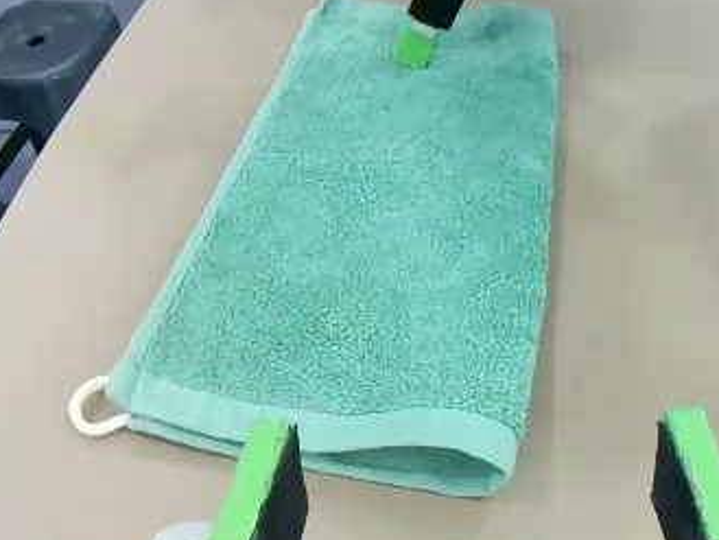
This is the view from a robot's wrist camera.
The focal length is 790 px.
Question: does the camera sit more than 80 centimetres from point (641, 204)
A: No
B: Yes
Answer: A

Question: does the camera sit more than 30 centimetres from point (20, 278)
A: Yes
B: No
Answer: A

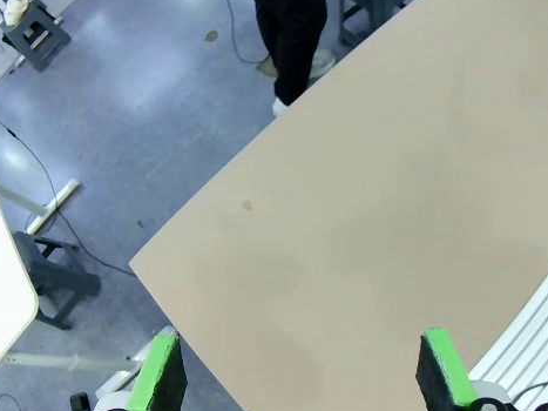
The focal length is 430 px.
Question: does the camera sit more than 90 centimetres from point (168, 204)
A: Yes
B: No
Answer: A

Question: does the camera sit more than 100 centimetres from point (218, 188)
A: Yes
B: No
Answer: B

